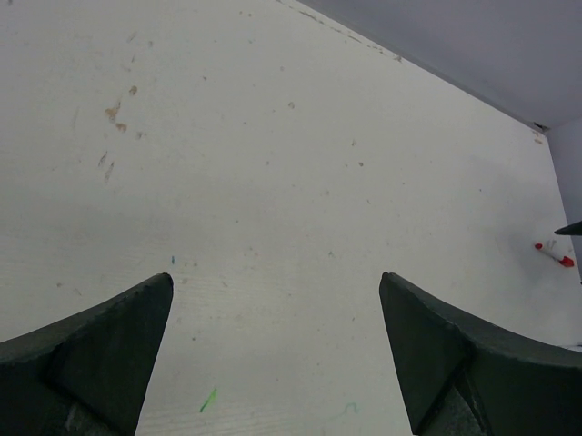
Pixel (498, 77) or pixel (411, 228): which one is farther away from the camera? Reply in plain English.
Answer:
Pixel (498, 77) is the more distant one.
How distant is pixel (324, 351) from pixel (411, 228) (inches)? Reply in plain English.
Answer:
Estimated: 7.8 inches.
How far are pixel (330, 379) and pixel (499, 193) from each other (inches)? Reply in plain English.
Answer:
Around 17.3 inches, point to point.
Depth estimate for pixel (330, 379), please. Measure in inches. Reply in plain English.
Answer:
It's roughly 12.9 inches from the lens.
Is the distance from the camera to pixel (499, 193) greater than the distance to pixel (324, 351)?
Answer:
yes
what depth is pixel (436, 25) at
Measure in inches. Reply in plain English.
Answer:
The camera is 20.8 inches from pixel (436, 25).
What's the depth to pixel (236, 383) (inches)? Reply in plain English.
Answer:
Somewhere near 11.1 inches.
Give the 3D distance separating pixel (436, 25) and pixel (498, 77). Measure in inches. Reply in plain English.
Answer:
roughly 7.4 inches
